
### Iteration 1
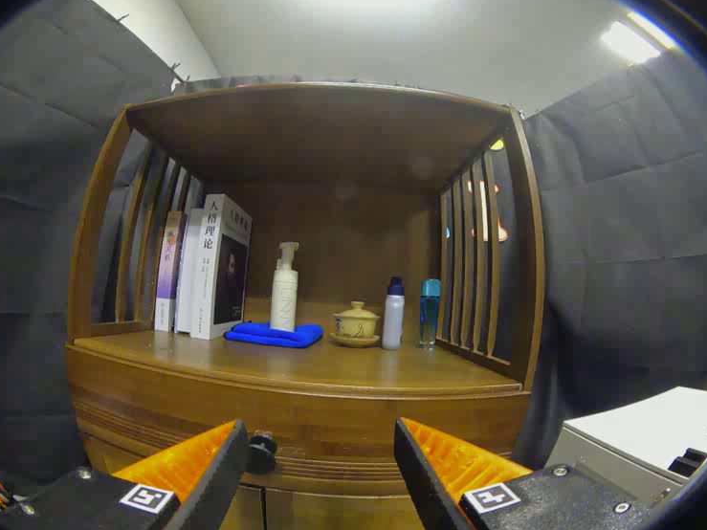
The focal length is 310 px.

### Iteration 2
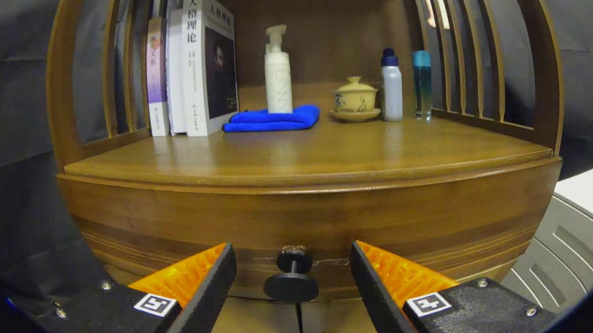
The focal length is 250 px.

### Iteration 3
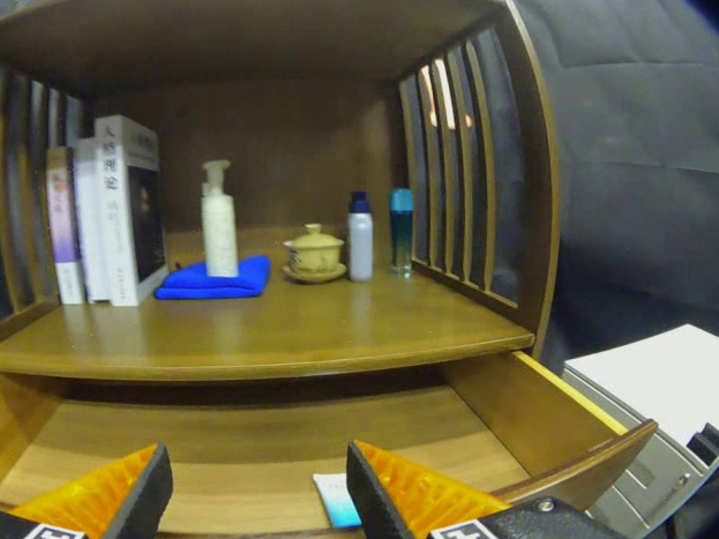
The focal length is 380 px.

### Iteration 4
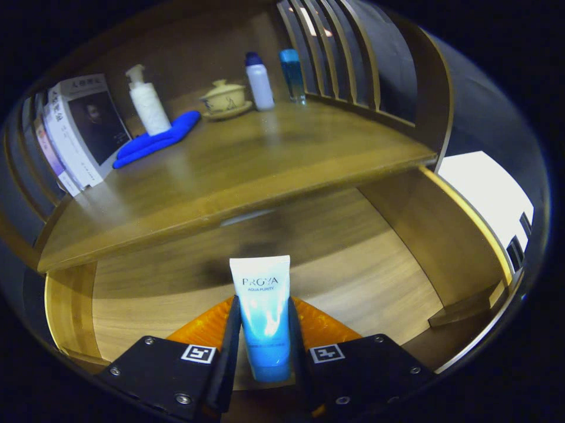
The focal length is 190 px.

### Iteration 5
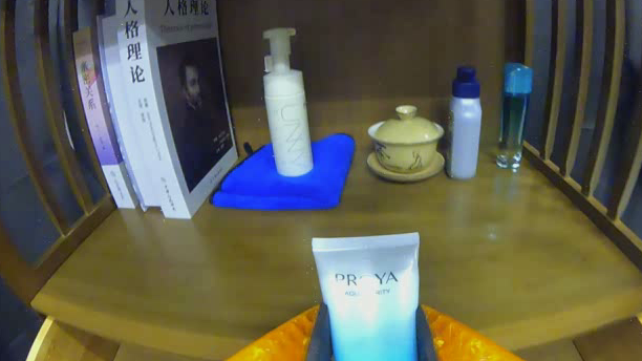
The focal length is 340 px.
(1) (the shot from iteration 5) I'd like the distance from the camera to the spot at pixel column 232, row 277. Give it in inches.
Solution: around 10.1 inches
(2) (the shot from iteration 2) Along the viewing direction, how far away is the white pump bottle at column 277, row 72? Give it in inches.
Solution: around 14.9 inches
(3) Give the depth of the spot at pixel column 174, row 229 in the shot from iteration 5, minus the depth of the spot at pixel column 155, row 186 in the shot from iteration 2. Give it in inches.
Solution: 5.9 inches
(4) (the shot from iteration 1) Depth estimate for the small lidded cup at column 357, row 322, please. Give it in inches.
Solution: around 20.0 inches
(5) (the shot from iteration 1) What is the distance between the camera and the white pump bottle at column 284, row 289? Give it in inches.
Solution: around 20.9 inches
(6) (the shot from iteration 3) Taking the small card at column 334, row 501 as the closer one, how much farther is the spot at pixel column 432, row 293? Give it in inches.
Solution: around 8.9 inches
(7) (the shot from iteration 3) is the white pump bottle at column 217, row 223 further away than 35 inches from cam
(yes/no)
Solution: no
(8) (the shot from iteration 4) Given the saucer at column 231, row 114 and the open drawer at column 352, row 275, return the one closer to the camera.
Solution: the open drawer
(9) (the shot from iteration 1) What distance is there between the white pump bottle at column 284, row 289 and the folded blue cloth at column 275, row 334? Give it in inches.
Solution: around 3.9 inches
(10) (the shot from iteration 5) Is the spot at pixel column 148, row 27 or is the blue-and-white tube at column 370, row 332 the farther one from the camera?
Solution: the spot at pixel column 148, row 27
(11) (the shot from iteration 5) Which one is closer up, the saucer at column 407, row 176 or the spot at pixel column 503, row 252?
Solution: the spot at pixel column 503, row 252
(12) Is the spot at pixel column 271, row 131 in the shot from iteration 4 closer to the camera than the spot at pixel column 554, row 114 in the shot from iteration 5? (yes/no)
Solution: yes
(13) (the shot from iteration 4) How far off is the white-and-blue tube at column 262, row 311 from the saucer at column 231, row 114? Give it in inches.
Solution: around 11.9 inches
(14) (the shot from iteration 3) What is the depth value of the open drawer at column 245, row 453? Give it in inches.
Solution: around 11.8 inches
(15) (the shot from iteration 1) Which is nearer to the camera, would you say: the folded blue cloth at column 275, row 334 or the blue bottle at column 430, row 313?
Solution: the folded blue cloth
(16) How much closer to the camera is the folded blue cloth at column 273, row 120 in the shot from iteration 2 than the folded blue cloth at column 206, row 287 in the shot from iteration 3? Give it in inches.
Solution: 3.1 inches
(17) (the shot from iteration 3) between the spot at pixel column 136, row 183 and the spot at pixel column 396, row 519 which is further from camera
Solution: the spot at pixel column 136, row 183
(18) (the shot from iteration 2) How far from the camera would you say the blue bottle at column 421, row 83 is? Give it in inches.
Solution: around 15.0 inches
